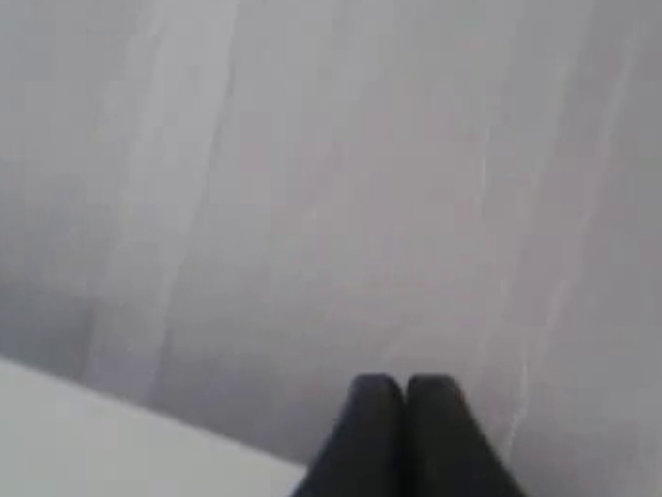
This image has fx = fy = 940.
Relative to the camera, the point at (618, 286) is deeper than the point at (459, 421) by 64 cm.
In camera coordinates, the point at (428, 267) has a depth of 76 cm.
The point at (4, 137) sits 78 cm from the camera.
